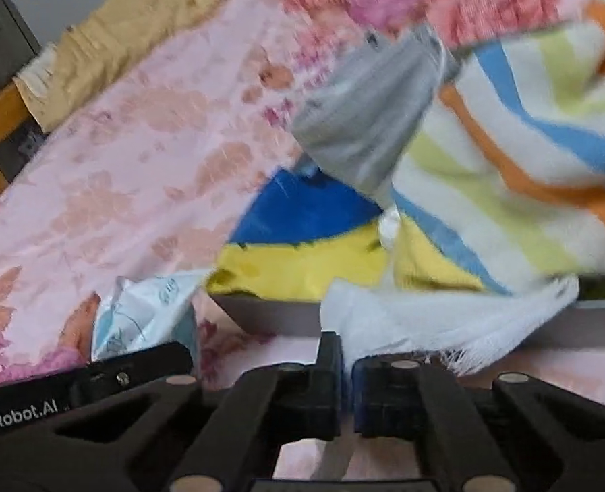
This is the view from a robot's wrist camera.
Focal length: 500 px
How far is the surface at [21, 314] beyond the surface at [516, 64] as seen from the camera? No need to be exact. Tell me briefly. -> Just about 17 cm.
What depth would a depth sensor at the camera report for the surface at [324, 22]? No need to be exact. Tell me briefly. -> The surface at [324, 22] sits about 48 cm away.
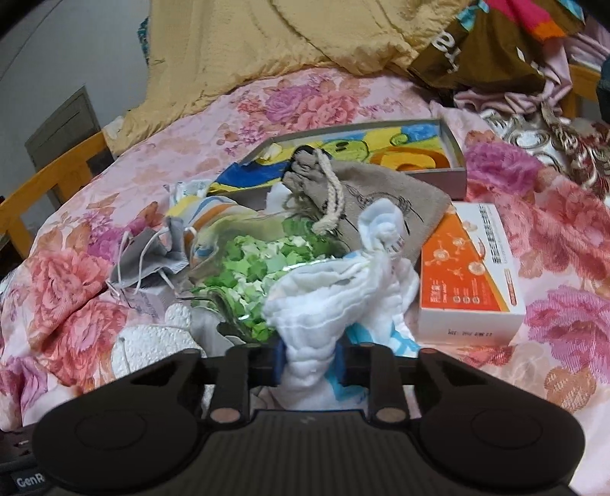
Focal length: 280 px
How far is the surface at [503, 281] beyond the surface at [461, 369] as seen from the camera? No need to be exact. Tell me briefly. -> Just about 9 cm.
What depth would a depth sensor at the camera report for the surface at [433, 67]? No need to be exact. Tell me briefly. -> The surface at [433, 67] sits about 46 cm away.
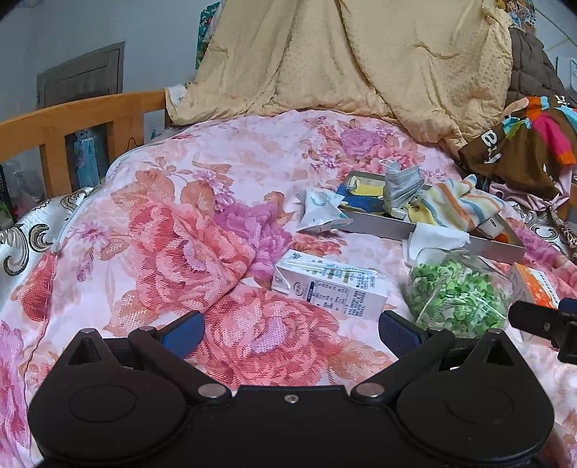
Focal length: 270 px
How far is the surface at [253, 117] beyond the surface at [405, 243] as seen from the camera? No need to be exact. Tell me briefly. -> Just about 28 cm.
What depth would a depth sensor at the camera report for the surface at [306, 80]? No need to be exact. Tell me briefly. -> The surface at [306, 80] sits about 75 cm away.
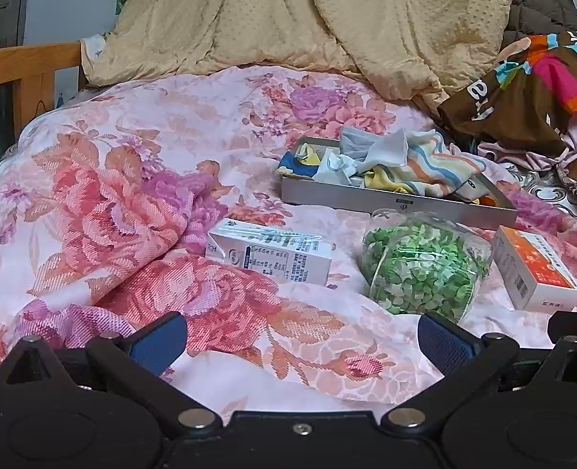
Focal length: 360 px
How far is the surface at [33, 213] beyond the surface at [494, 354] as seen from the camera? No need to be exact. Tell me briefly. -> Just about 14 cm.
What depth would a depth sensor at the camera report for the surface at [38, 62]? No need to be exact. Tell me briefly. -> The surface at [38, 62] sits about 47 cm away.
